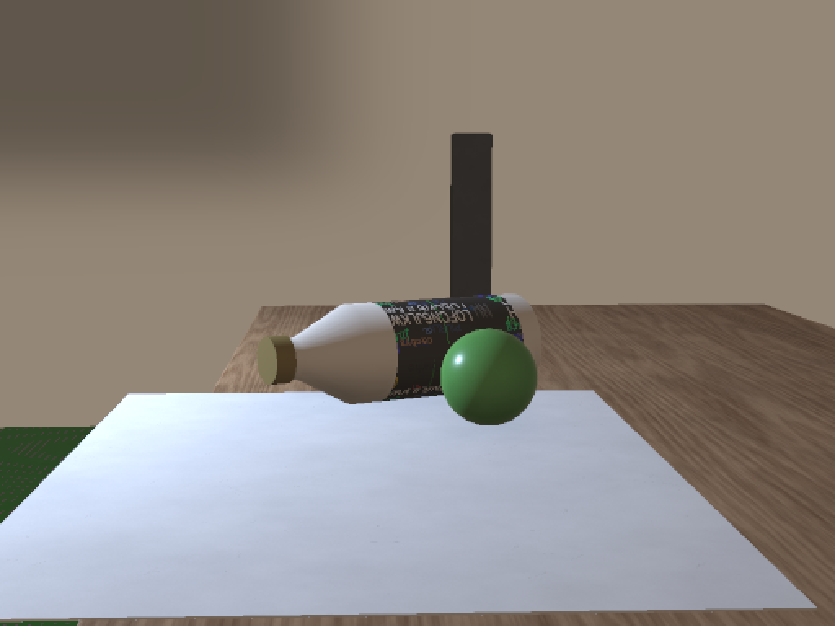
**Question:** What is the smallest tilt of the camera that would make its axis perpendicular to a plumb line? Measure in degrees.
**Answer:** 6

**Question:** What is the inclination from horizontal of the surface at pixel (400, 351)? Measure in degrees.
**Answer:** 82

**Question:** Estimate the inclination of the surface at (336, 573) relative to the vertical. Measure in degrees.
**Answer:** 90

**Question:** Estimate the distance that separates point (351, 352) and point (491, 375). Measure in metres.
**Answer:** 0.108

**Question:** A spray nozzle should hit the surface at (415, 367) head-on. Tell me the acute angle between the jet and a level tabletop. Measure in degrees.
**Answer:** 13

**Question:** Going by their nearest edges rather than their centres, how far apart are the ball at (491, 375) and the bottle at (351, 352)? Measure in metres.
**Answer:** 0.044

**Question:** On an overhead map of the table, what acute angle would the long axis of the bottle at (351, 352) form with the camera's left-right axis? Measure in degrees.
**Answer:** 31

